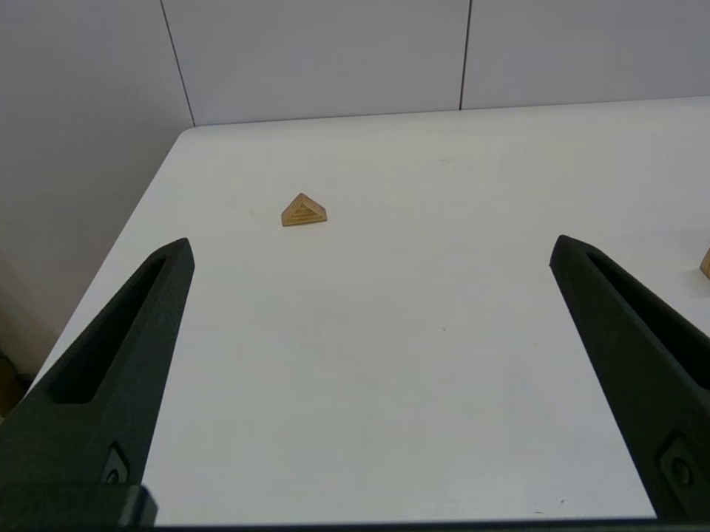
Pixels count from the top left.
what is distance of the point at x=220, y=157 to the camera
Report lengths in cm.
It's about 63 cm away.
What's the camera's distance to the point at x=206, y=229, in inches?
Approximately 20 in.
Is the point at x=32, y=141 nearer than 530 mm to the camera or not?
no
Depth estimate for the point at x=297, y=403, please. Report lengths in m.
Estimated at 0.34 m.
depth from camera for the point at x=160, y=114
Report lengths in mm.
Depth: 704 mm.
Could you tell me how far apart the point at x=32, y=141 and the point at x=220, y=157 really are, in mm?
337 mm or so.
